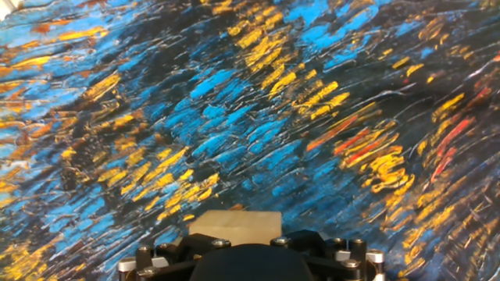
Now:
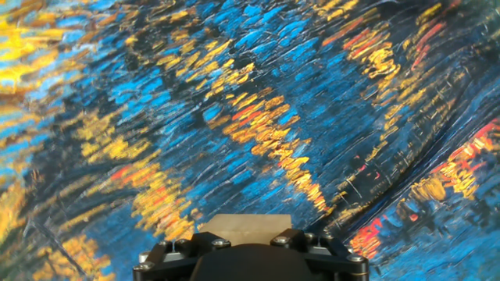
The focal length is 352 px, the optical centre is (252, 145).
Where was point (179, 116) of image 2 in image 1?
[125, 247]
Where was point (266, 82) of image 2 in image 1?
[235, 199]
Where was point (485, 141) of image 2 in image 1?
out of view
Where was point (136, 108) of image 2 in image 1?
[73, 237]
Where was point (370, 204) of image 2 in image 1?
out of view
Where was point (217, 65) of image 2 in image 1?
[172, 181]
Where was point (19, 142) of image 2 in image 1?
out of view
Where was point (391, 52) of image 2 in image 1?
[400, 156]
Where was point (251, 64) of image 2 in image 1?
[215, 177]
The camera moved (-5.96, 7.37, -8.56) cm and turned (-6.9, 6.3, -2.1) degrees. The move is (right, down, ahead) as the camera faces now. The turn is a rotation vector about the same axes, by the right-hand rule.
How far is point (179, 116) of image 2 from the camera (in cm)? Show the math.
Match in image 1: (125, 247)
Lens distortion: small
With the camera's turn undone = (125, 247) rotated by (6.9, -6.3, 2.1) degrees = (80, 201)
Parallax in x = 80 − 179 = -99 px
Pixels from centre = 80 − 252 = -172 px
Depth = (focal length × move right − pixels from centre × move ahead) ÷ parallax = (352 × (-5.96) − (-172) × (-8.56)) ÷ (-99) = (-2097.92 − 1472.32) ÷ (-99) = -3570.24 ÷ (-99) = 36.1 cm
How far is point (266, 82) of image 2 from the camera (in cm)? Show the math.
Match in image 1: (235, 199)
Lens distortion: small
With the camera's turn undone = (235, 199) rotated by (6.9, -6.3, 2.1) degrees = (195, 155)
Parallax in y = 155 − 82 = 73 px
Pixels from centre = 155 − 145 = 10 px
Depth = (focal length × move down − pixels from centre × move ahead) ÷ parallax = (352 × 7.37 − 10 × (-8.56)) ÷ 73 = (2594.24 − (-85.6)) ÷ 73 = 2679.84 ÷ 73 = 36.7 cm
